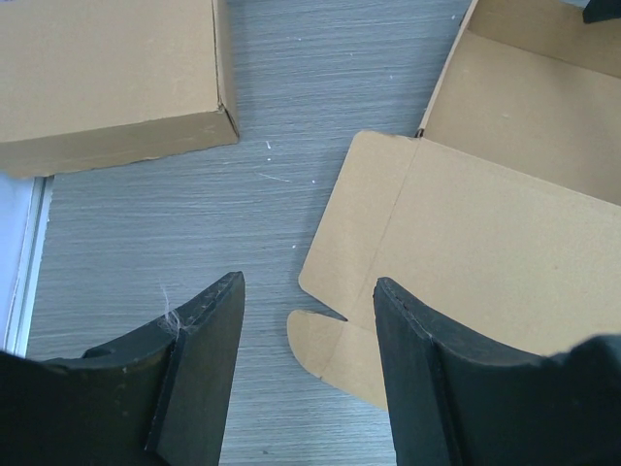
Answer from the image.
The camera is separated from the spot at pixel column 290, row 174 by 41 cm.
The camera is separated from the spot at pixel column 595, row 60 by 41 cm.
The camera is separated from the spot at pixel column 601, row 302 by 32 cm.
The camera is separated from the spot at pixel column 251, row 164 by 41 cm.
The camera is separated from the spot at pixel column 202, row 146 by 41 cm.
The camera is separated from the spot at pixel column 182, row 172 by 42 cm.
